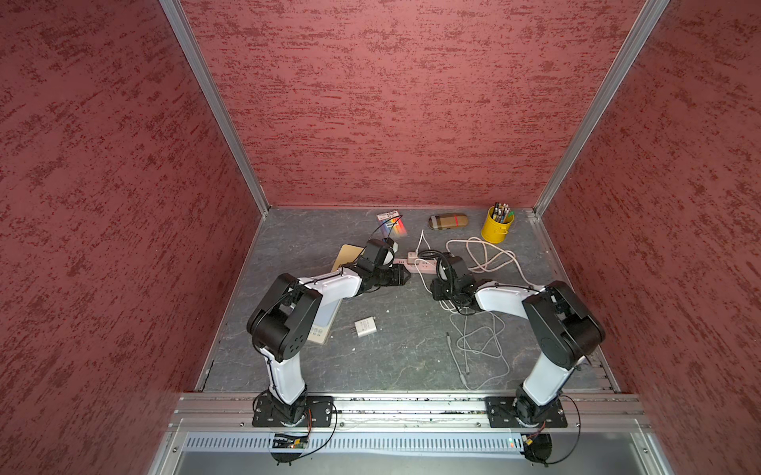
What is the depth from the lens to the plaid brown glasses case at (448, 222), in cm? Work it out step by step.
Actual span ≈ 16.7 cm
Opposite edges: (427, 222), (468, 222)
Span in pixels = 468 - 427 = 41 px
Focal length ≈ 290 px
Depth = focal length * actual span / span in pixels = 290 * 16.7 / 41 = 118.1 cm
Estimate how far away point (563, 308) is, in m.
0.55
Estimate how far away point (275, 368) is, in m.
0.55
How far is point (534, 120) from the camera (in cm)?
96.0
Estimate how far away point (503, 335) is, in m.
0.89
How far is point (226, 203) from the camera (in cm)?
98.5
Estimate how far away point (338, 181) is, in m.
1.16
